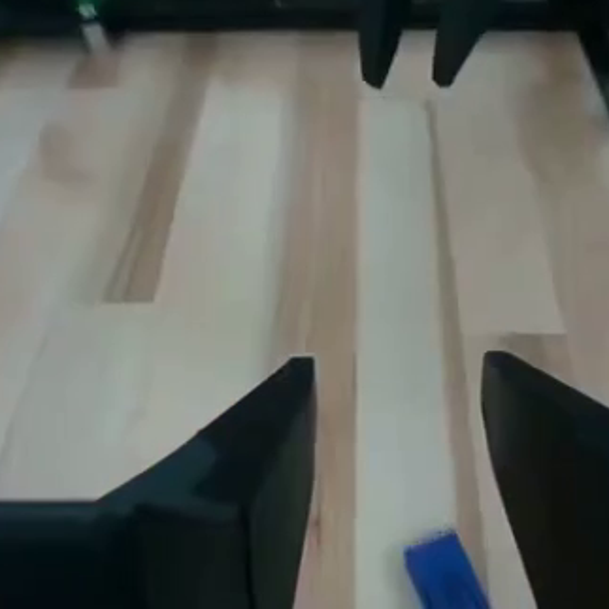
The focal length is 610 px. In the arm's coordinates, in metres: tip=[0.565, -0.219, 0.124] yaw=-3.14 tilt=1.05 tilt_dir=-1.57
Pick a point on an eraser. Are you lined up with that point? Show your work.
Eraser: pixel (440, 574)
Where the gripper would land, going straight down: (372, 569)
Offset right in the picture ≈ 0.022 m
Offset up in the picture ≈ -0.003 m
Picture right, in the arm's axes = (cos(yaw), sin(yaw)) = (cos(-3.14), sin(-3.14)) = (-1.000, -0.002)
Picture up, in the arm's axes = (-sin(yaw), cos(yaw)) = (0.002, -1.000)
Move = offset right × picture right + offset up × picture up = 0.022 × (-1.000, -0.002) + (-0.003) × (0.002, -1.000) = (-0.022, 0.003) m
Target = tip + move = (0.565, -0.219) + (-0.022, 0.003) = (0.543, -0.216) m
Length of the move = √((-0.022)² + 0.003²) = 0.022 m
Lined up (within 0.02 m)? 0.022 ≥ 0.02, so no
